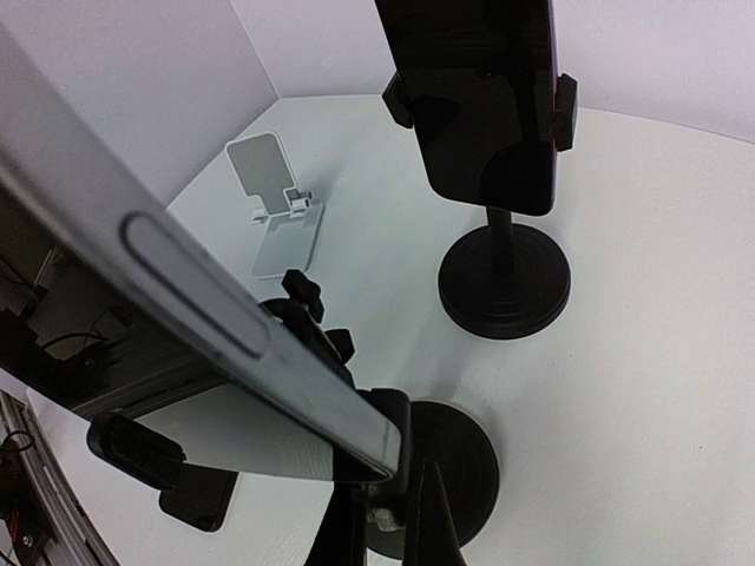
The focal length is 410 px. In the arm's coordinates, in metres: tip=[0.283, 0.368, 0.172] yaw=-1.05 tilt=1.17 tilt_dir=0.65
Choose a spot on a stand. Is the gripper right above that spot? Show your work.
Stand: at (504, 277)
Going straight down, the gripper lands at: (451, 532)
Offset right in the picture ≈ 0.066 m
Offset up in the picture ≈ 0.182 m
Picture right, in the arm's axes = (cos(yaw), sin(yaw)) = (cos(-1.05), sin(-1.05)) = (0.498, -0.867)
Picture up, in the arm's axes = (-sin(yaw), cos(yaw)) = (0.867, 0.498)
Move = offset right × picture right + offset up × picture up = 0.066 × (0.498, -0.867) + 0.182 × (0.867, 0.498) = (0.191, 0.033) m
Target = tip + move = (0.283, 0.368) + (0.191, 0.033) = (0.474, 0.401) m
Distance to move = √(0.191² + 0.033²) = 0.194 m
Lined up (within 0.02 m)? 0.194 ≥ 0.02, so no
